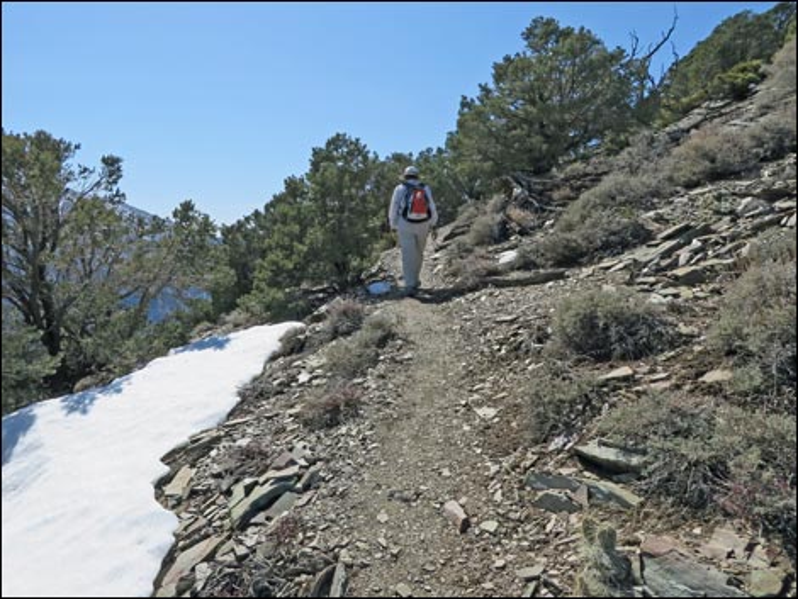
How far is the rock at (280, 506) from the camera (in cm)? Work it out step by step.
Edge pixels: (266, 519), (295, 492)
Actual size ≈ 35.4 cm
Size in the image = √((295 − 266)² + (519 − 492)²) = 40 px
Focal length ≈ 510 px
Depth = focal length × actual size / size in the image = 510 × 35.4 / 40 = 451.4 cm
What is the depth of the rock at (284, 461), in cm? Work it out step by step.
Edge pixels: (270, 466), (294, 456)
Actual size ≈ 27.2 cm
Size in the image = √((294 − 270)² + (466 − 456)²) = 26 px
Depth = focal length × actual size / size in the image = 510 × 27.2 / 26 = 533.5 cm
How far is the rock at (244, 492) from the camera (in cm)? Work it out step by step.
Edge pixels: (227, 506), (258, 480)
Actual size ≈ 38.6 cm
Size in the image = √((258 − 227)² + (506 − 480)²) = 40 px
Depth = focal length × actual size / size in the image = 510 × 38.6 / 40 = 492.1 cm
